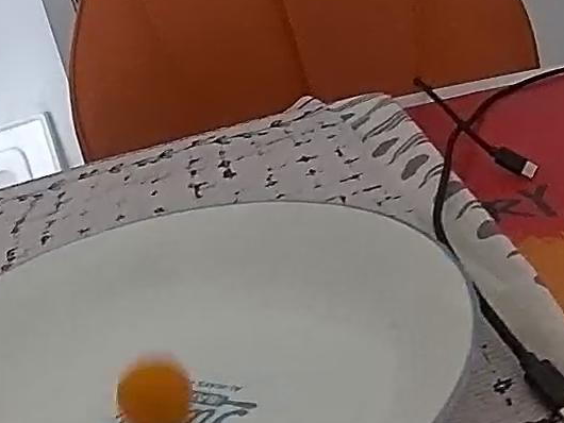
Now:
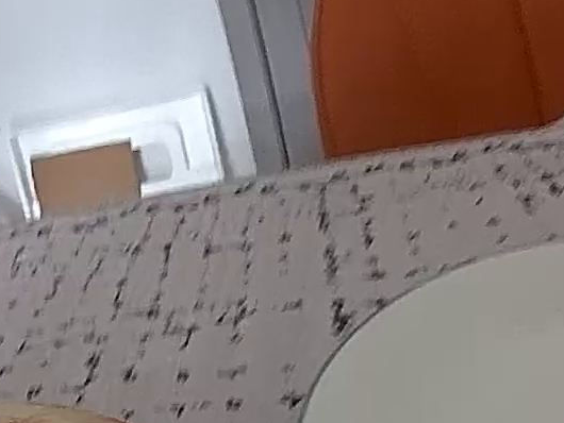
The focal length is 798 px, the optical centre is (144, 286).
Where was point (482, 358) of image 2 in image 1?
[62, 326]
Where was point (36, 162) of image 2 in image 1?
out of view
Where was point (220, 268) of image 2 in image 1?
out of view
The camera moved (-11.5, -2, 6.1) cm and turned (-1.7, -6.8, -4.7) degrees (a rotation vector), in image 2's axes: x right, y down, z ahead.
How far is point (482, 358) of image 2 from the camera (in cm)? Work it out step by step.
In image 1: (62, 326)
Lens distortion: too large to triangulate
Depth by eye ≈ 26.2 cm
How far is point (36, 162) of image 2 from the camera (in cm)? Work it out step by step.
In image 1: out of view, so can't triangulate
Depth by eye ≈ 182.4 cm
